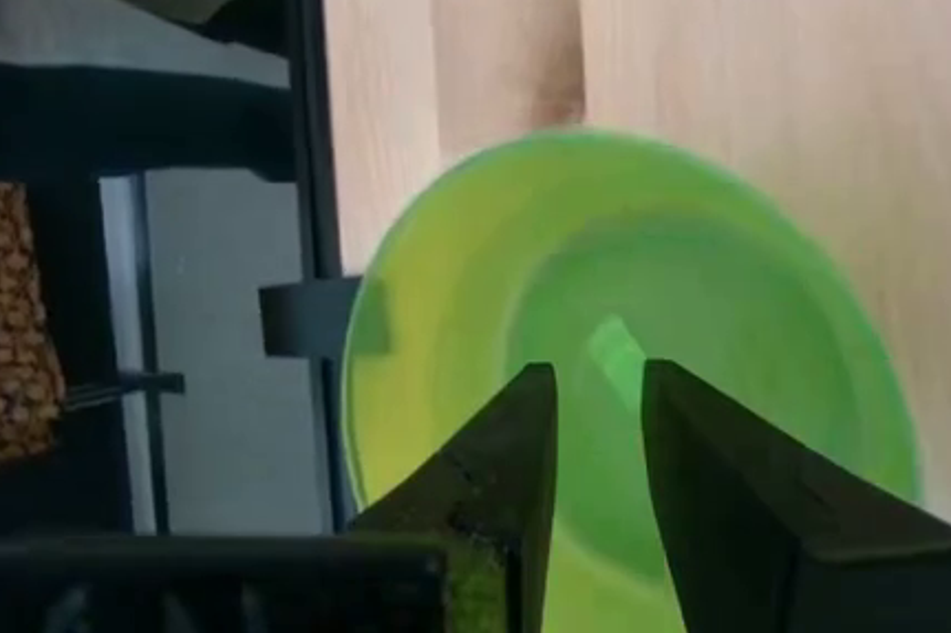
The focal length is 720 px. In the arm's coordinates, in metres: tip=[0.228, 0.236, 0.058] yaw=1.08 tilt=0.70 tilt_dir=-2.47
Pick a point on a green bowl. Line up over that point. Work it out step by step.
Green bowl: at (634, 307)
Spot straight below the gripper: (731, 334)
Error right in the picture ~ -0.021 m
Error up in the picture ~ 0.003 m
Picture right, in the arm's axes = (cos(yaw), sin(yaw)) = (cos(1.08), sin(1.08)) = (0.471, 0.882)
Picture up, in the arm's axes = (-sin(yaw), cos(yaw)) = (-0.882, 0.471)
Move = error right * picture right + error up * picture up = -0.021 * (0.471, 0.882) + 0.003 * (-0.882, 0.471) = (-0.013, -0.017) m
Goal = tip + move = (0.228, 0.236) + (-0.013, -0.017) = (0.215, 0.219) m
Distance to move = sqrt((-0.013)**2 + (-0.017)**2) = 0.021 m
Lined up to begin with (within 0.02 m)? 0.021 >= 0.02, so no
